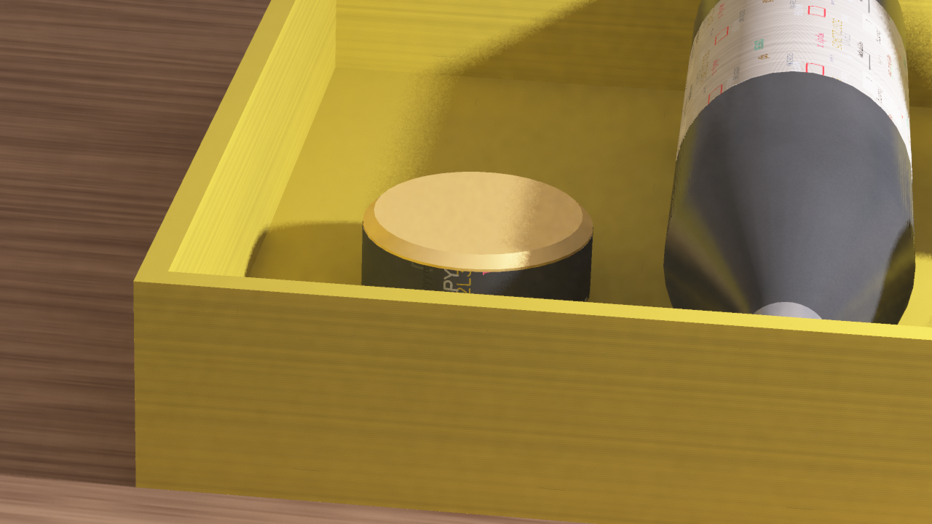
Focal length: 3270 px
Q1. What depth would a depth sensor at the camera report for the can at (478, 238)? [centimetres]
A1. 118.1

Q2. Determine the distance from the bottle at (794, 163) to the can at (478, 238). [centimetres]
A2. 12.6

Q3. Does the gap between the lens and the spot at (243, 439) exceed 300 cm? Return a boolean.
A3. False

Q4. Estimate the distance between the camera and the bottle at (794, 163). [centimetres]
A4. 112.3

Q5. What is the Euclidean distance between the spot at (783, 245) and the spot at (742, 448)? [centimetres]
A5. 8.5

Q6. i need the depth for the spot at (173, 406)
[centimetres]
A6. 106.7

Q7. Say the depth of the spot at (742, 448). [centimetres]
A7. 105.0

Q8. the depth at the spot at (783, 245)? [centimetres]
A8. 110.1

